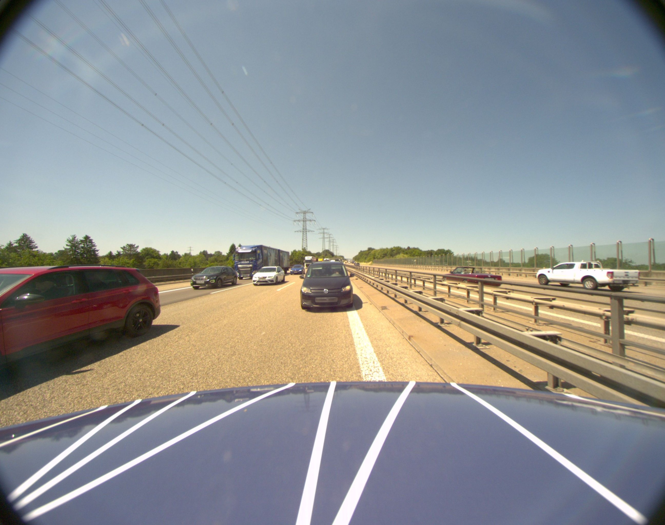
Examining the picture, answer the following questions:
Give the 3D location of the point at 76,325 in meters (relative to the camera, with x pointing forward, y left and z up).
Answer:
(3.97, 4.39, -1.03)

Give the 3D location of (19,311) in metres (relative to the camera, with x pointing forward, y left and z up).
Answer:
(3.27, 4.40, -0.65)

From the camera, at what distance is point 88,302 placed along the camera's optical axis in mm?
4263

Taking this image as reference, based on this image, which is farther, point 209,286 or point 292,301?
point 209,286

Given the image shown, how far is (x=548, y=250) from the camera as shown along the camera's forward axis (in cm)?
2619

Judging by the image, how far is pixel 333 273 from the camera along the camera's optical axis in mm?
9109

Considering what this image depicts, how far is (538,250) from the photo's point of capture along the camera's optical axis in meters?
27.7

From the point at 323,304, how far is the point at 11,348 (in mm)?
5728

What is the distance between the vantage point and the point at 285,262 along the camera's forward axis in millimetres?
39147

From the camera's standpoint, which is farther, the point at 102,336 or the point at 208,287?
the point at 208,287

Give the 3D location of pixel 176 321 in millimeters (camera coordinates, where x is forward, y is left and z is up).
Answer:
(7207, 4841, -1752)

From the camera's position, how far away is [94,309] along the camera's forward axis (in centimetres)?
432

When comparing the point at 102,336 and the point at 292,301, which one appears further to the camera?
the point at 292,301

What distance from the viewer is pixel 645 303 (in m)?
9.99

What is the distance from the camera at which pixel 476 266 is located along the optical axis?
3965cm

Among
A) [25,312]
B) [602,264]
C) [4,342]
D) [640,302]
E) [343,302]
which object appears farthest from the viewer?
[602,264]

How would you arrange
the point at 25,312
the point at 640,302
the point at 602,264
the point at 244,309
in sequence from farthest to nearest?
the point at 602,264, the point at 640,302, the point at 244,309, the point at 25,312

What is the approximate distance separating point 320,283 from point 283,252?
103 feet

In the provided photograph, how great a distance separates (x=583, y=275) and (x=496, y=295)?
14.4m

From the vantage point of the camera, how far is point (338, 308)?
7.23 m

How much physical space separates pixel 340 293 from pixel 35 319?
247 inches

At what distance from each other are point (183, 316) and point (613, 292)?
2285 cm

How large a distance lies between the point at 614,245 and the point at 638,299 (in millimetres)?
13397
